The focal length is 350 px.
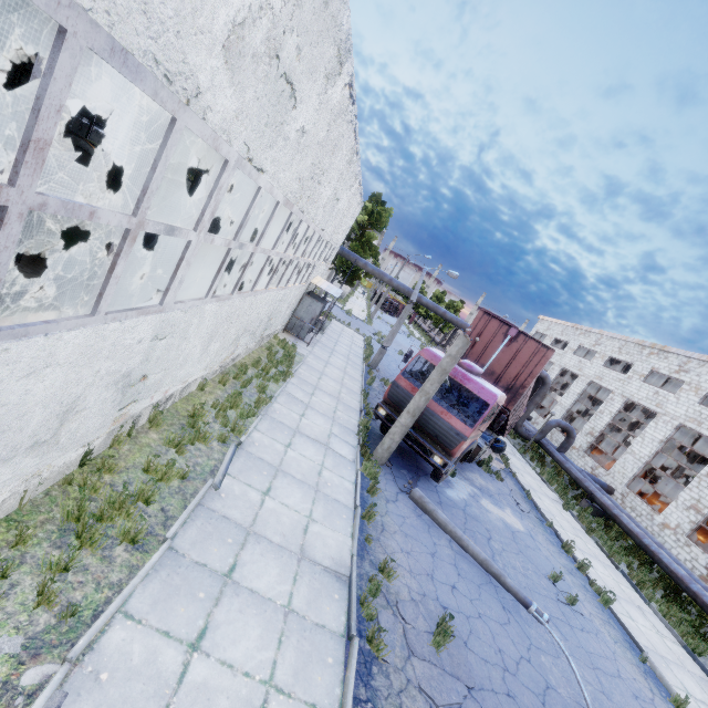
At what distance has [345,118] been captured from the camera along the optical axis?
8.36 metres

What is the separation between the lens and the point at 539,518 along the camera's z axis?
14328 millimetres

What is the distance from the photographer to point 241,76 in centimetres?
393

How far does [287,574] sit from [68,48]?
21.6 ft

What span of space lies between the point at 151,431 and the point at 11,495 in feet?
8.87

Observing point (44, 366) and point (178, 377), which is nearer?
point (44, 366)

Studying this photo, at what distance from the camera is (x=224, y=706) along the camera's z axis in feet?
12.7

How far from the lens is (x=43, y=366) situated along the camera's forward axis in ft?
11.6

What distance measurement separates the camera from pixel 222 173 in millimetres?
4746

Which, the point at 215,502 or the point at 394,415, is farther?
the point at 394,415

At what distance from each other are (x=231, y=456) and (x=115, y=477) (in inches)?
86.1

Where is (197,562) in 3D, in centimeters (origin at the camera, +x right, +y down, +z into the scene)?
(-227, 302, 512)

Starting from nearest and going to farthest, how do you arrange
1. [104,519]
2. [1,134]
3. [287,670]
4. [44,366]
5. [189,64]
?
[189,64] → [44,366] → [287,670] → [104,519] → [1,134]

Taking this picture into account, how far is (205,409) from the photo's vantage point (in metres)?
8.54

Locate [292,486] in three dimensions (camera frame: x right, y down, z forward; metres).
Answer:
(-1.35, 2.91, 7.80)

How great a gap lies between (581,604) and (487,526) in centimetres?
303

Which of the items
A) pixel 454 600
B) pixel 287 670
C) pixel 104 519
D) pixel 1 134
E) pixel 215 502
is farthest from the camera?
pixel 1 134

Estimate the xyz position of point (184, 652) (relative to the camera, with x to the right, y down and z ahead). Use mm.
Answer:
(-1969, 3458, 4105)

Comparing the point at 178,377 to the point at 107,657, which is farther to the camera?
the point at 178,377

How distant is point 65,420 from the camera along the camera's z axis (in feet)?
14.5

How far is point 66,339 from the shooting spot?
143 inches

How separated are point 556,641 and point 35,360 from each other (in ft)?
35.0

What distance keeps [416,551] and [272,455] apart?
399 cm
